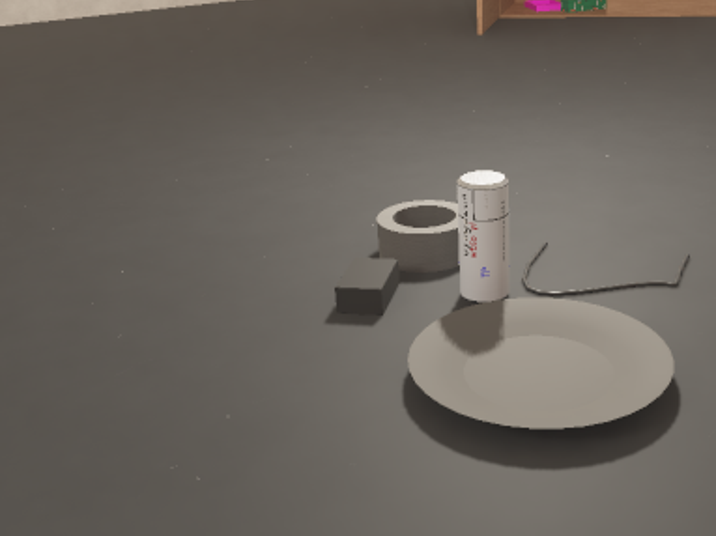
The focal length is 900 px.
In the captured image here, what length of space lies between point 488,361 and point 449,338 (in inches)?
1.85

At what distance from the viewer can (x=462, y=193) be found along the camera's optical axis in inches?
35.96

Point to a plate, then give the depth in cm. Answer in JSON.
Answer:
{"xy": [541, 363], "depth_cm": 82.5}

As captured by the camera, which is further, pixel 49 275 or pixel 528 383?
pixel 49 275

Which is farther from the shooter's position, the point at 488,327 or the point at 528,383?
the point at 488,327

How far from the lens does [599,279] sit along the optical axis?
0.99 m

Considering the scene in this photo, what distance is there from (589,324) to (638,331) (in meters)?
0.05

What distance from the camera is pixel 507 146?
148.6 centimetres

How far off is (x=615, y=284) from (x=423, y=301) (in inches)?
8.37

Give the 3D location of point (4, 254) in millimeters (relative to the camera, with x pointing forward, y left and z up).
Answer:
(1184, 448, 17)

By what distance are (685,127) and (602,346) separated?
2.697 ft

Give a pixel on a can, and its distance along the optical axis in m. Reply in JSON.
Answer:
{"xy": [483, 236], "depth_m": 0.919}

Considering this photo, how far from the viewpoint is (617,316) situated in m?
0.86

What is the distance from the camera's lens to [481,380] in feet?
2.65

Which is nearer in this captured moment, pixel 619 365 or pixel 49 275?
pixel 619 365

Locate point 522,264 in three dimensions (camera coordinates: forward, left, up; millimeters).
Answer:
(1043, -192, 4)

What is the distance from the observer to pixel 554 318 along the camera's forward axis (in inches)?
34.92

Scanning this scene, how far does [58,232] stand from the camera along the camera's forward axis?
124.8 cm

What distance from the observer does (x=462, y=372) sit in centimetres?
82.0
